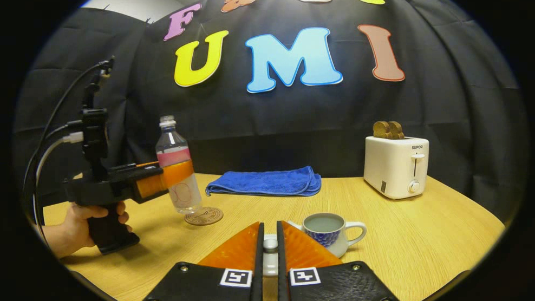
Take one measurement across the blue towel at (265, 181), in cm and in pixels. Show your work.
Real size ≈ 33.6 cm
Opposite edges: (214, 181), (320, 181)
Apparent size = 320 - 214 = 106 px
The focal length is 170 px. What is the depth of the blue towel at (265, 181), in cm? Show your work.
Distance = focal length * real size / apparent size = 170 * 33.6 / 106 = 53.9 cm
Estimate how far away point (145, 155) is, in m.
0.714
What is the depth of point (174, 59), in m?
0.654
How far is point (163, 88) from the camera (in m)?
0.685
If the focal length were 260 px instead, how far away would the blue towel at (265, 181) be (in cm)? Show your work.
Distance = focal length * real size / apparent size = 260 * 33.6 / 106 = 82.4 cm
